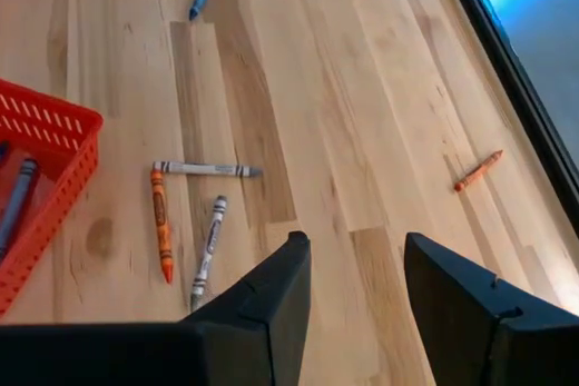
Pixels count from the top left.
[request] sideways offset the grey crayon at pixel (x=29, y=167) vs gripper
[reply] Best guess: 24 centimeters to the left.
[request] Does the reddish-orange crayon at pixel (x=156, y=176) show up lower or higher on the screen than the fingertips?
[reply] The reddish-orange crayon at pixel (x=156, y=176) is higher in the camera image.
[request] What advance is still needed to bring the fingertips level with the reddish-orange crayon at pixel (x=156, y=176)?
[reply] 18 centimeters forward.
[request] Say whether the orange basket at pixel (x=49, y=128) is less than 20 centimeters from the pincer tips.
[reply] No
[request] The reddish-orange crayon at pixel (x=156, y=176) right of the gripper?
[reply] No
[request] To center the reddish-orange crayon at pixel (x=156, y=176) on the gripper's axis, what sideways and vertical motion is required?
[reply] Move the gripper 15 centimeters to the left and 4 centimeters down.
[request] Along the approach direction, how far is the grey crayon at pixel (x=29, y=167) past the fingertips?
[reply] 16 centimeters along the approach axis.
